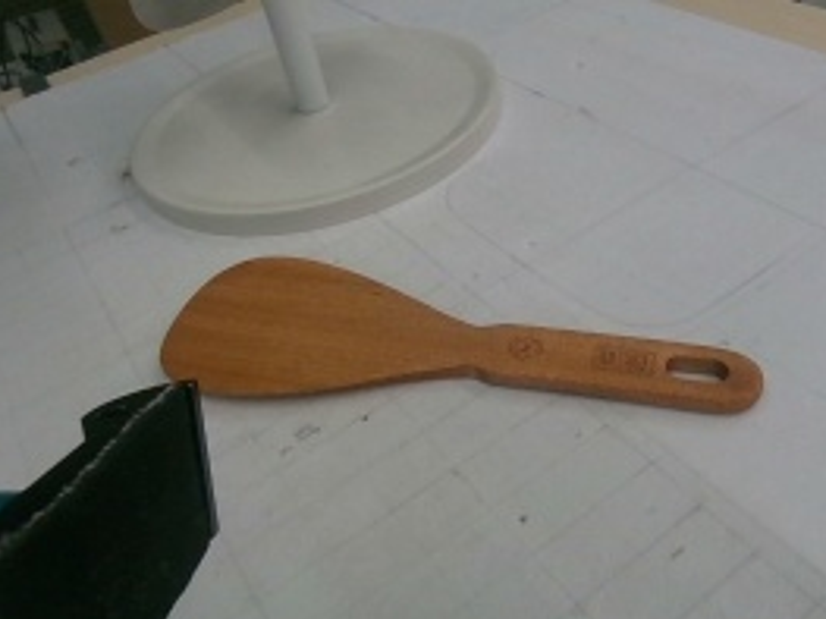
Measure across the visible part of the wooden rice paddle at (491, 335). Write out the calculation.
Physical size ≈ 19.1 cm
Endpoints: (171, 325), (667, 341)
Size in pixels = √((667 - 171)² + (341 - 325)²) = 496 px
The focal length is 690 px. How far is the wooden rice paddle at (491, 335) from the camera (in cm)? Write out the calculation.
Distance from the camera = focal length × physical size / size in pixels = 690 × 19.1 / 496 = 26.6 cm
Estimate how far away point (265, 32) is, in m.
0.506
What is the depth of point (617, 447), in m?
0.216
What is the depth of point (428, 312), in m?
0.260
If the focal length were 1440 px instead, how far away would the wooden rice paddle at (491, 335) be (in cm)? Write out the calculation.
Distance from the camera = focal length × physical size / size in pixels = 1440 × 19.1 / 496 = 55.5 cm
